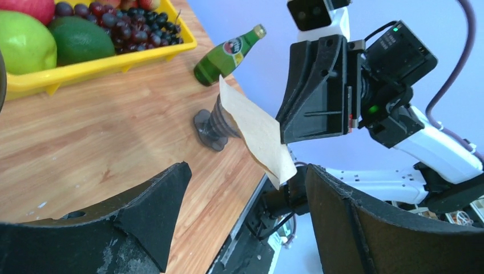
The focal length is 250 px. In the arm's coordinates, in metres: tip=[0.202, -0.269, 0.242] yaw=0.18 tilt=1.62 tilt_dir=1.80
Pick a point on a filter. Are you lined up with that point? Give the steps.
Filter: pixel (257, 128)
Spot straight below the gripper: (83, 254)
Offset right in the picture ≈ 0.014 m
Offset up in the picture ≈ 0.044 m
Picture right, in the arm's axes = (cos(yaw), sin(yaw)) = (cos(0.18), sin(0.18)) = (0.984, 0.179)
Picture up, in the arm's axes = (-sin(yaw), cos(yaw)) = (-0.179, 0.984)
Move = offset right · picture right + offset up · picture up = 0.014 · (0.984, 0.179) + 0.044 · (-0.179, 0.984) = (0.006, 0.046) m
Target = tip + move = (0.202, -0.269) + (0.006, 0.046) = (0.208, -0.223) m
Length of the move = √(0.006² + 0.046²) = 0.046 m
Lined up (within 0.02 m)? 0.046 ≥ 0.02, so no
